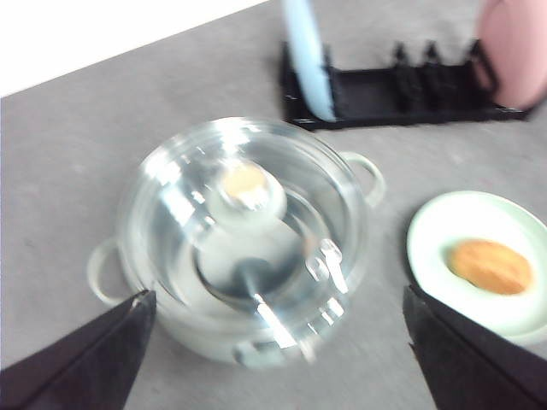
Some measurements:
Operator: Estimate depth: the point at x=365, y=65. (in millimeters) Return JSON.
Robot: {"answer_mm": 708}
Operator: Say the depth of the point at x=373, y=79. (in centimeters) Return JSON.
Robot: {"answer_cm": 67.8}
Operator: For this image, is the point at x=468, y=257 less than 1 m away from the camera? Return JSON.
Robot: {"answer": true}
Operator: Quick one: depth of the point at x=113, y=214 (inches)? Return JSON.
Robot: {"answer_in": 21.2}
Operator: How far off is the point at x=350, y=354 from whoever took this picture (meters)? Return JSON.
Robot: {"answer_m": 0.455}
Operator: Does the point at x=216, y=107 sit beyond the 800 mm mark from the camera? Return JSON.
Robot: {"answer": false}
